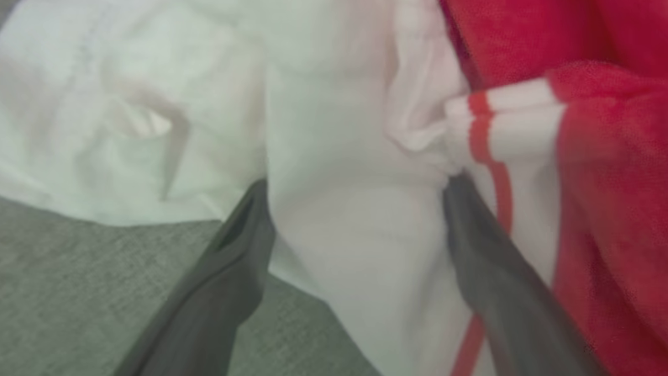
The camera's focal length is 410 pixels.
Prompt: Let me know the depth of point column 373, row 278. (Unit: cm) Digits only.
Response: 9.1

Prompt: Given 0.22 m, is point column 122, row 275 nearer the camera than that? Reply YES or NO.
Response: YES

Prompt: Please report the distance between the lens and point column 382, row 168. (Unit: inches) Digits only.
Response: 3.6

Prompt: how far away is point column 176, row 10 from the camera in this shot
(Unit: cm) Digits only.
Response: 8.9

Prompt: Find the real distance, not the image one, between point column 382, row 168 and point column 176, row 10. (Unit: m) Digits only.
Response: 0.056

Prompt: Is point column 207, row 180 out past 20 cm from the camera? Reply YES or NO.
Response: NO

